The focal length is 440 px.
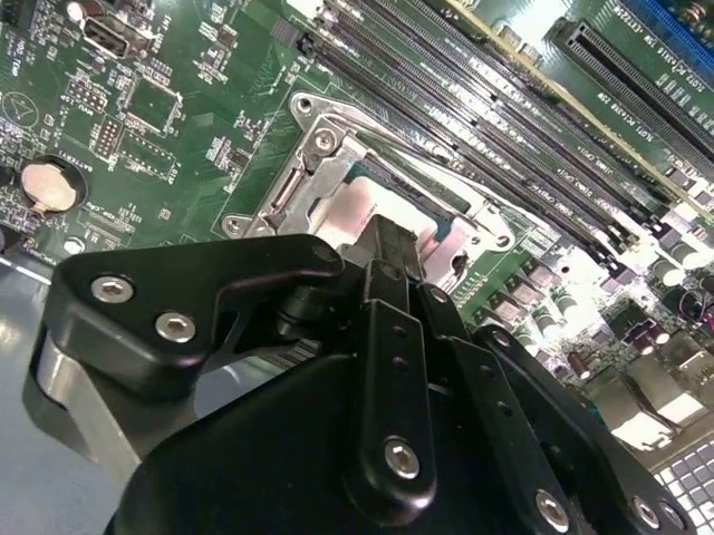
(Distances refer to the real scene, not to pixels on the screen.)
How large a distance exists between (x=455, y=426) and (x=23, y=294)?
0.592 feet

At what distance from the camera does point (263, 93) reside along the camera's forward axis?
15.4 centimetres

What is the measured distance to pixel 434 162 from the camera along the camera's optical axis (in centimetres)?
16.4

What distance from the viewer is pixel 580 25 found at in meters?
0.133

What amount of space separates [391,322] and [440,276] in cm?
8.0

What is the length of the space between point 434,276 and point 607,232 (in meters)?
0.071

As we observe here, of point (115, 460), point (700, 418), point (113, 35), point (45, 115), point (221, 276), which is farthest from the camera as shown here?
point (700, 418)

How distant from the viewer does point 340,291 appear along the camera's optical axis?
115 mm

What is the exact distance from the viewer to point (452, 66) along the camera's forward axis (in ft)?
0.481

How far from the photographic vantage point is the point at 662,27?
14.1 cm

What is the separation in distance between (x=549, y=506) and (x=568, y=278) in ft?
0.465

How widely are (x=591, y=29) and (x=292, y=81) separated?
0.096 metres

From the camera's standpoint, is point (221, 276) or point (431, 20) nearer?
point (221, 276)

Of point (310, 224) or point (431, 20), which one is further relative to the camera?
point (310, 224)

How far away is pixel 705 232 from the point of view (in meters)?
0.177

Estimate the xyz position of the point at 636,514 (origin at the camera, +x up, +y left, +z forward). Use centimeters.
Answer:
(-4.5, -5.0, 7.8)

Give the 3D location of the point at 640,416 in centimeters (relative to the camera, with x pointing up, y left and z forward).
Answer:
(-6.6, -12.4, 19.0)

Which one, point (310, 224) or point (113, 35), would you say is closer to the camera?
point (113, 35)

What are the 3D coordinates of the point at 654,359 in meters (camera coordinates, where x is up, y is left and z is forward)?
(-0.044, -0.139, 0.203)

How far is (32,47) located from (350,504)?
17.6cm

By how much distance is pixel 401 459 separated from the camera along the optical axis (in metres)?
0.064

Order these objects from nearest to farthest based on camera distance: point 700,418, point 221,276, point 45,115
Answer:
point 221,276 → point 45,115 → point 700,418

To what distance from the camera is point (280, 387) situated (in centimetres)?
7.5
